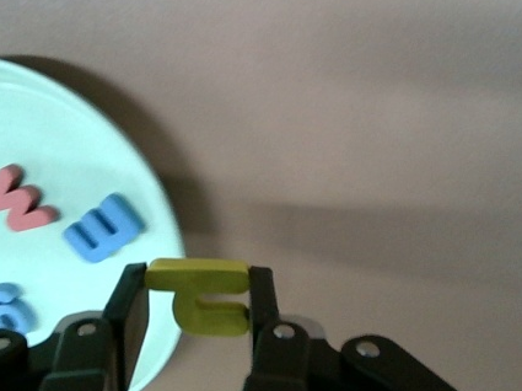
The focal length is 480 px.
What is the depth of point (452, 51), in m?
0.192
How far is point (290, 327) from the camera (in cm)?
11.8
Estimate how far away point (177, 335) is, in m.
0.224
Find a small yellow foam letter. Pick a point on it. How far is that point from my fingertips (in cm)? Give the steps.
Where the fingertips would meet: pixel (197, 307), depth ~ 16.4 cm
Small yellow foam letter: pixel (199, 294), depth ~ 14.9 cm
Forward = object depth - fingertip depth = 14.9 - 16.4 = -1.5 cm
Right of the fingertips ~ 0.2 cm
Down from the fingertips ~ -1.0 cm
Total distance = sqrt(forward**2 + right**2 + down**2) = sqrt((-1.5)**2 + 0.2**2 + (-1.0)**2) = 1.8 cm
